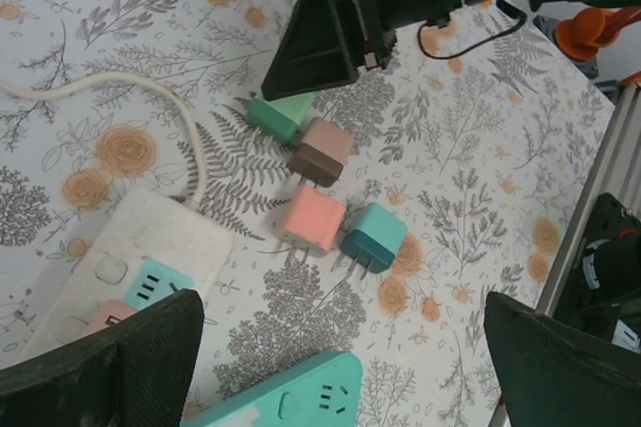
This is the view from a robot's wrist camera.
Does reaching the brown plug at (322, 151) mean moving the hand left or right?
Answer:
left
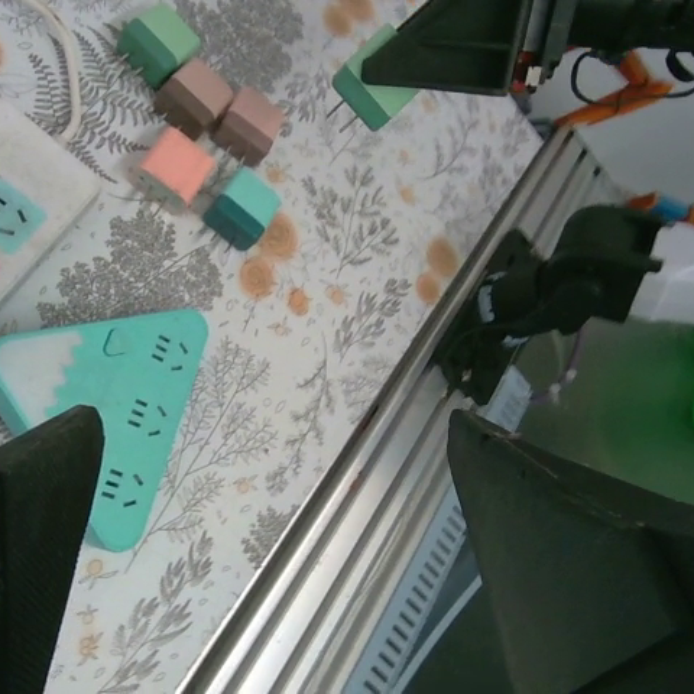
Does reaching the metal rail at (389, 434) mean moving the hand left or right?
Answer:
right
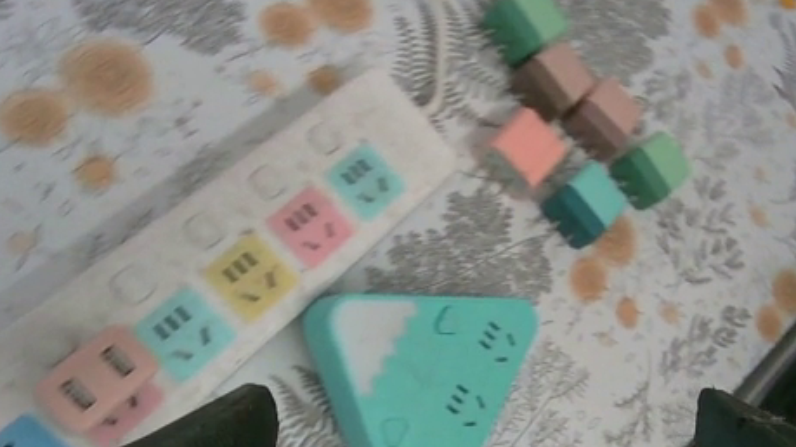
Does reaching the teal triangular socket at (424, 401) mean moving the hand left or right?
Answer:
left
